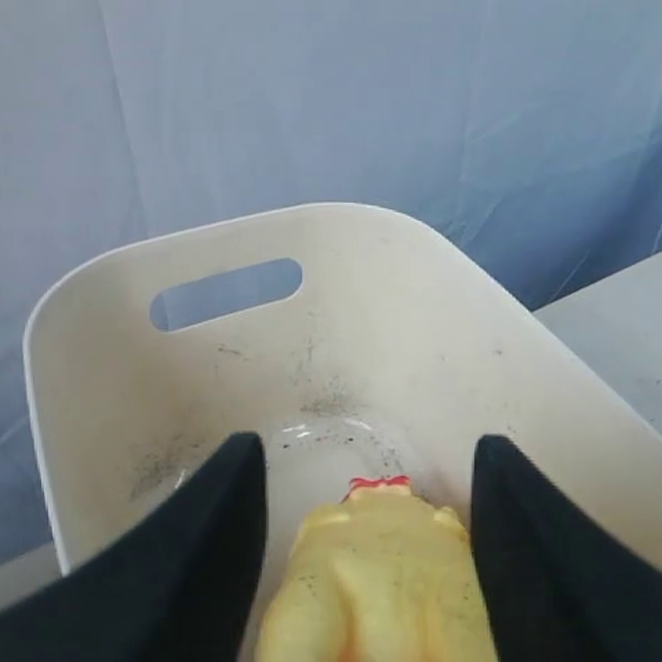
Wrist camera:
[INFO] gap fingertips the rubber chicken near column 374, row 579: 11.8 centimetres
